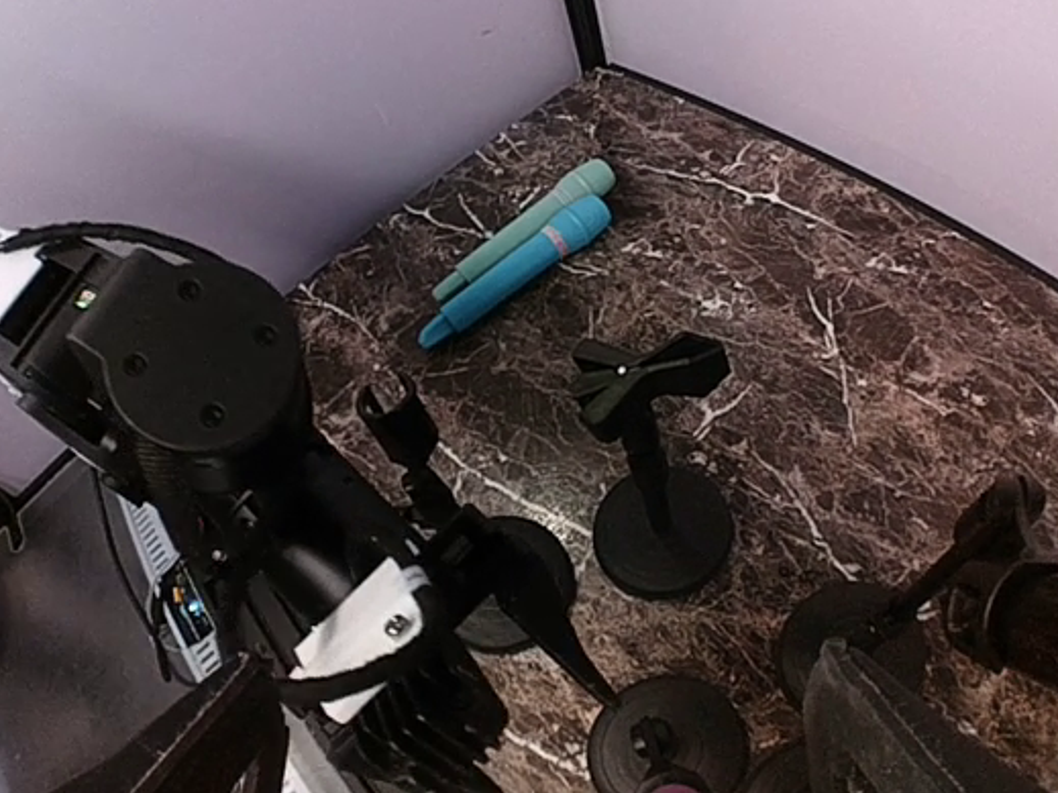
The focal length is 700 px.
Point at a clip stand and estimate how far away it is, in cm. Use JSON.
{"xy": [665, 524], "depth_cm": 50.8}
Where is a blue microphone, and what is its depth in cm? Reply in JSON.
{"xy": [584, 219], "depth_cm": 70.4}
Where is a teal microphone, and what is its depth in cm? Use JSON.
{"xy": [592, 178], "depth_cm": 73.9}
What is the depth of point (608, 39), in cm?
93.6
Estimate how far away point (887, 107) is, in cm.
64.3
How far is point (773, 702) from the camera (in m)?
0.434
